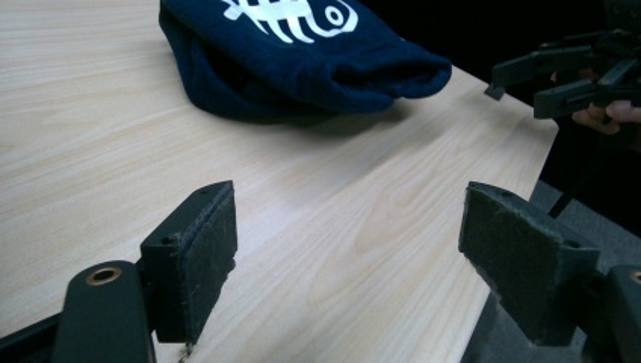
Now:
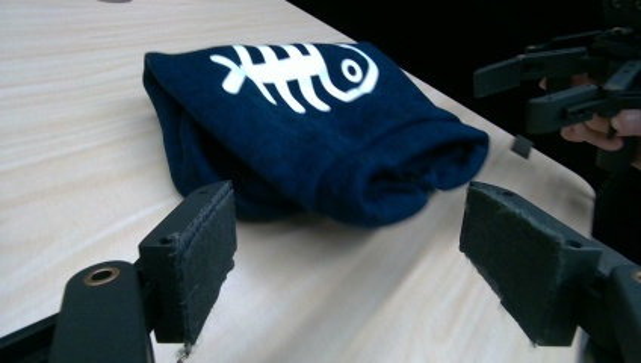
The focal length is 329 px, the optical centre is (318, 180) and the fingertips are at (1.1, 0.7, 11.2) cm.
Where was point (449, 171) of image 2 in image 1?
[413, 85]
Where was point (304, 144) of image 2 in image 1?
[289, 53]
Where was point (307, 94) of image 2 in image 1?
[294, 30]
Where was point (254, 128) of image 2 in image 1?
[248, 40]
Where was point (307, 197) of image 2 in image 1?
[290, 83]
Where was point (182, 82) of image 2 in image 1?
[191, 10]
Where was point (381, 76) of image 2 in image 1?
[360, 22]
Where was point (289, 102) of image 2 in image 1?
[279, 35]
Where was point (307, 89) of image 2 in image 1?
[295, 27]
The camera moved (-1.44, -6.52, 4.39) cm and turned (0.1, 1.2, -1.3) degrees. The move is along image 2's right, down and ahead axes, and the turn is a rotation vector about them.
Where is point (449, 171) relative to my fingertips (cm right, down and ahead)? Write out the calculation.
In image 1: (413, 85)
Lens distortion: small
With the camera's turn undone = (413, 85) rotated by (-0.1, -1.2, 1.3) degrees = (408, 88)
Parallax in y = 88 - 171 = -83 px
Pixels from centre = 88 - 180 = -92 px
Depth = (focal length · move down - pixels from centre · move ahead) / parallax = (329 · (-6.52) - (-92) · 4.39) / (-83) = (-2145.08 - (-403.88)) / (-83) = -1741.2 / (-83) = 21.0 cm
Right of the camera = (x - centre x) · depth / focal length = (449 - 318) · 21.0 / 329 = 8.4 cm
Down from the camera = (y - centre y) · depth / focal length = (171 - 180) · 21.0 / 329 = -0.6 cm
Offset = (right, down, depth) - fingertips = (8.4, -0.6, 21.0) - (1.1, 0.7, 11.2) = (7.3, -1.3, 9.8) cm
Between the fingers? no
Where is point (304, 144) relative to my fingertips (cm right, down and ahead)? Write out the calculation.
In image 1: (289, 53)
Lens distortion: small
With the camera's turn undone = (289, 53) rotated by (-0.1, -1.2, 1.3) degrees = (285, 53)
Parallax in y = 53 - 144 = -91 px
Pixels from centre = 53 - 180 = -127 px
Depth = (focal length · move down - pixels from centre · move ahead) / parallax = (329 · (-6.52) - (-127) · 4.39) / (-91) = (-2145.08 - (-557.53)) / (-91) = -1587.55 / (-91) = 17.4 cm
Right of the camera = (x - centre x) · depth / focal length = (304 - 318) · 17.4 / 329 = -0.7 cm
Down from the camera = (y - centre y) · depth / focal length = (144 - 180) · 17.4 / 329 = -1.9 cm
Offset = (right, down, depth) - fingertips = (-0.7, -1.9, 17.4) - (1.1, 0.7, 11.2) = (-1.8, -2.6, 6.2) cm
Between the fingers? no
